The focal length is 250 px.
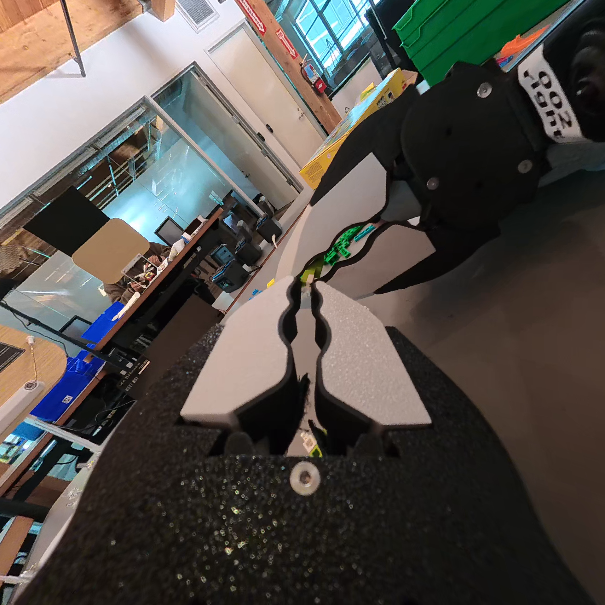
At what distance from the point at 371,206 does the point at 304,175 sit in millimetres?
605

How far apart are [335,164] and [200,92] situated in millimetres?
5125

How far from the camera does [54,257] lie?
3039 mm

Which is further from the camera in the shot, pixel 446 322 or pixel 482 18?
pixel 482 18

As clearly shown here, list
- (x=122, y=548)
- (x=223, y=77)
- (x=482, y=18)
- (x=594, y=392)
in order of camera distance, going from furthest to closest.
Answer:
(x=223, y=77) → (x=482, y=18) → (x=594, y=392) → (x=122, y=548)

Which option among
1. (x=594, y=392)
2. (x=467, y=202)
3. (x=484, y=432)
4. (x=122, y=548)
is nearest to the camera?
(x=122, y=548)

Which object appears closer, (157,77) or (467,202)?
(467,202)

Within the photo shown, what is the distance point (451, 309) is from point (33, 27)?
192.39 inches

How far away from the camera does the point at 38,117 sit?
2807 millimetres

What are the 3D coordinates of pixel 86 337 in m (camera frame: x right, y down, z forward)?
(-1.436, 0.229, 1.688)

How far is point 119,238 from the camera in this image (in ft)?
4.74

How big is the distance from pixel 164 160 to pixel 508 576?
15.111ft

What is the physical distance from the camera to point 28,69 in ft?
8.89

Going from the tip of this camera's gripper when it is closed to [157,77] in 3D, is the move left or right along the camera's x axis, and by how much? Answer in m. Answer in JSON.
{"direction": "left", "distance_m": 1.930}

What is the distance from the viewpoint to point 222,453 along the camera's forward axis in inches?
2.41

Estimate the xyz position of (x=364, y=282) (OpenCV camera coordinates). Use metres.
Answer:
(0.036, -0.012, 0.150)

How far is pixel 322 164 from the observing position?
2.000 feet

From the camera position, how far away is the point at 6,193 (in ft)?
8.88

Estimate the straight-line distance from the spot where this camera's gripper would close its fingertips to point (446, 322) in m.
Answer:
0.09

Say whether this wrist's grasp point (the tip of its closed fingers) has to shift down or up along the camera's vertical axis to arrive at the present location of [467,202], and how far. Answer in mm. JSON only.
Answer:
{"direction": "up", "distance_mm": 41}

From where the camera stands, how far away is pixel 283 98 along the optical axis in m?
4.37

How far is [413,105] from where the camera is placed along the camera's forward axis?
12.0 centimetres

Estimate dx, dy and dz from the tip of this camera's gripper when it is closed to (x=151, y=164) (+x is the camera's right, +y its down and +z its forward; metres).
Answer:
(-2.123, -1.936, 3.430)

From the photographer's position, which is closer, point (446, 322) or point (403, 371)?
point (403, 371)

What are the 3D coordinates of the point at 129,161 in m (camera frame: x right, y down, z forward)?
(-2.392, -1.955, 3.519)

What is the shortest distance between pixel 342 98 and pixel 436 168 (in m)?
4.88

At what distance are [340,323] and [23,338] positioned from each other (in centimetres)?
53.5
